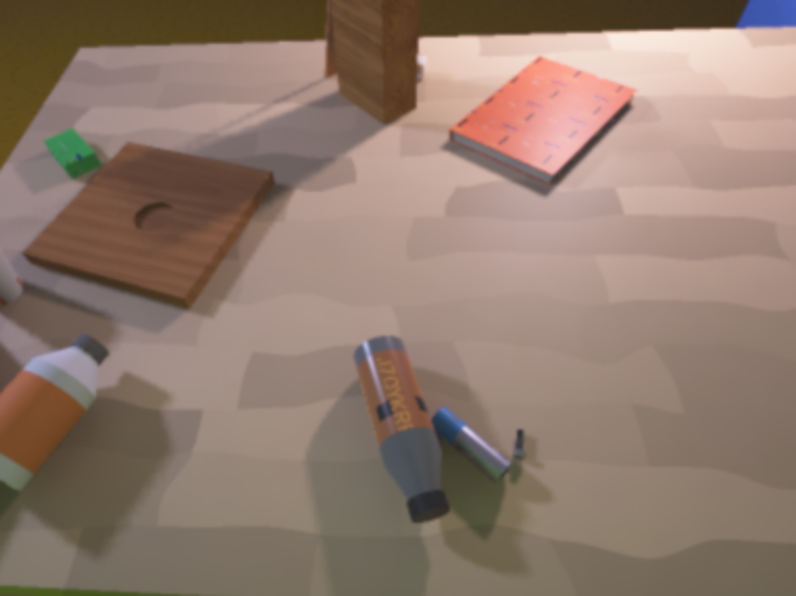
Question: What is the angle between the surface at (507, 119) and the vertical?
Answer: 90°

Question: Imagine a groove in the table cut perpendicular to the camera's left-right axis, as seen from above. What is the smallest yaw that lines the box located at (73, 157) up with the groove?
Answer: 42°

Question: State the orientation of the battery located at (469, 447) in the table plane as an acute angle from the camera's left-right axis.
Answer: 44°

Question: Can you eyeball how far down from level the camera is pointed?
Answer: 51°

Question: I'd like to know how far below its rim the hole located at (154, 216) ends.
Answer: 0.006 m

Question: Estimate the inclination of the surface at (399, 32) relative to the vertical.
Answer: 0°

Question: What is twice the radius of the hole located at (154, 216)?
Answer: 0.046 m

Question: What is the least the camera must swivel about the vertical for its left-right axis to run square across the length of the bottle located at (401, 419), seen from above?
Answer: 16°

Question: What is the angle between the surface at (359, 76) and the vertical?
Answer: 0°

